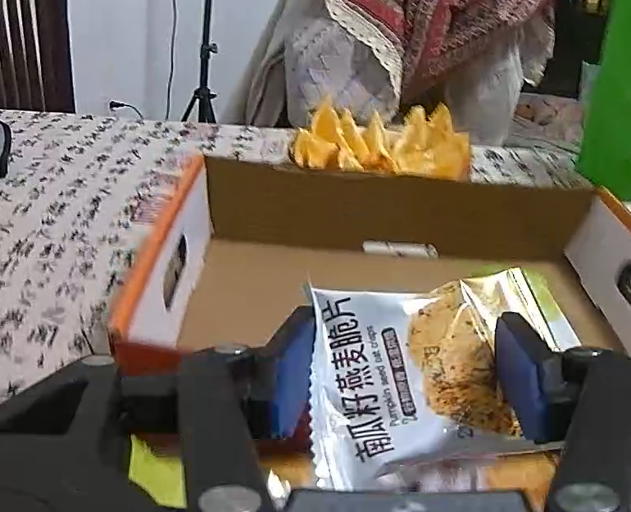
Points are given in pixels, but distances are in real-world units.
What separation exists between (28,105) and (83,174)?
567 mm

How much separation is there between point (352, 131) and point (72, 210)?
0.30 m

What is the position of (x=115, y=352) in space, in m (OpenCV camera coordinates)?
(-0.091, 0.045, 0.267)

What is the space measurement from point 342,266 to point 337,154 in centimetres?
10.6

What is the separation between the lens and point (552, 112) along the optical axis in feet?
10.08

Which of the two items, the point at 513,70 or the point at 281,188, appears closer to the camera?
the point at 281,188

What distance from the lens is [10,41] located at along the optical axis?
918 mm

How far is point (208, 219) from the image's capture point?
475mm

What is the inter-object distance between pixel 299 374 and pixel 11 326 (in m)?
0.31

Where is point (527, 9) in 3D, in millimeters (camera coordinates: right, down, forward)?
(426, -501, 1126)

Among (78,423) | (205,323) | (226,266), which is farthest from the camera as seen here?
(226,266)

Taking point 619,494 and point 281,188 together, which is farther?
point 281,188

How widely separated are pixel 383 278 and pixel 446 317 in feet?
1.02

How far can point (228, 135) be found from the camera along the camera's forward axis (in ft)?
2.28

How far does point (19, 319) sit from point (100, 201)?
182 millimetres

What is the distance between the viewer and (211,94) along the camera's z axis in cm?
180.8

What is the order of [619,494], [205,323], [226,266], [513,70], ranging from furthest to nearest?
1. [513,70]
2. [226,266]
3. [205,323]
4. [619,494]

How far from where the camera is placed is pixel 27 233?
0.47 m

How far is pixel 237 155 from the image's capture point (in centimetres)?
65.3

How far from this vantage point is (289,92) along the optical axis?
119.3 centimetres

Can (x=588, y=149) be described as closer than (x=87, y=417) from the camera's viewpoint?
No

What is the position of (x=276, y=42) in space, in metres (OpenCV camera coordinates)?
(-0.089, -0.441, 1.224)

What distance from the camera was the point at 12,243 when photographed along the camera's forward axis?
452 millimetres
